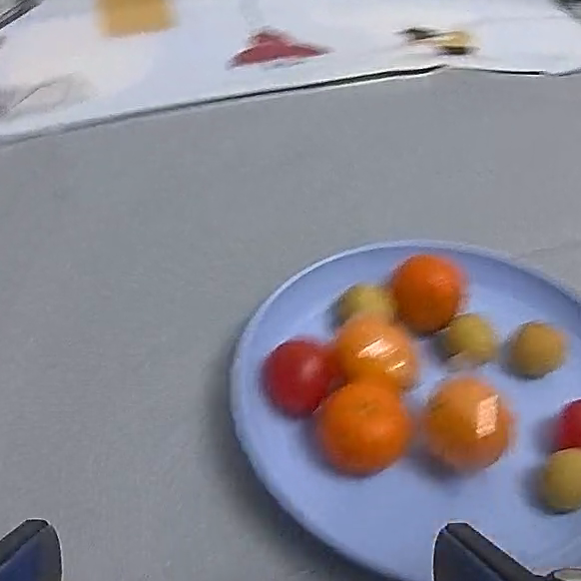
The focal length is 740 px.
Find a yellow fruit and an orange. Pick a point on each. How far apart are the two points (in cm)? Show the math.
Yellow fruit: at (573, 473), depth ≈ 28.8 cm
Orange: at (362, 424), depth ≈ 30.0 cm
Difference in the image plane ≈ 9.2 cm
Depth difference = 30.0 - 28.8 = 1.2 cm
Straight-line distance = √(difference in the image plane² + depth difference²) = √(9.2² + 1.2²) = 9.3 cm
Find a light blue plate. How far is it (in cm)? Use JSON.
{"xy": [384, 518], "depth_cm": 29.6}
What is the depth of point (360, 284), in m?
0.36
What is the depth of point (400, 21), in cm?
61.8
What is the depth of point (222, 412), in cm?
33.8
